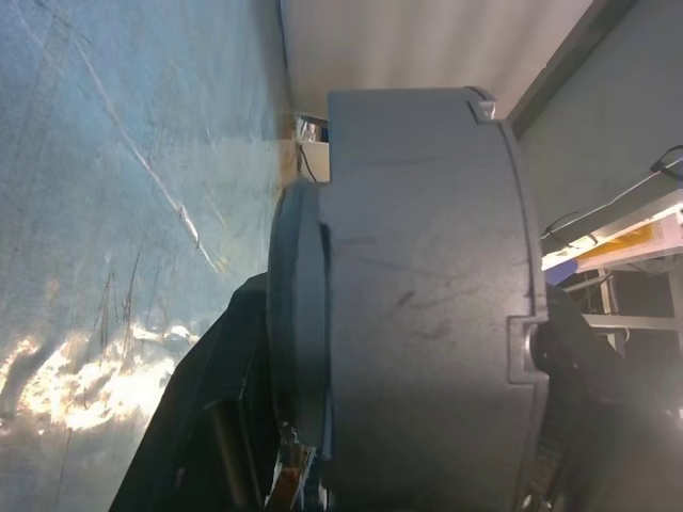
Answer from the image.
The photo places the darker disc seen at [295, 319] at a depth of 0.06 m.
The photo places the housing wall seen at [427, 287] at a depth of 0.06 m.
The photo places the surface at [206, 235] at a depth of 0.29 m.
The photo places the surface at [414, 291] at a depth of 0.06 m.
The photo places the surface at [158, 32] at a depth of 0.20 m.
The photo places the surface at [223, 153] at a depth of 0.34 m.
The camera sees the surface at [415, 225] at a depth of 0.07 m.
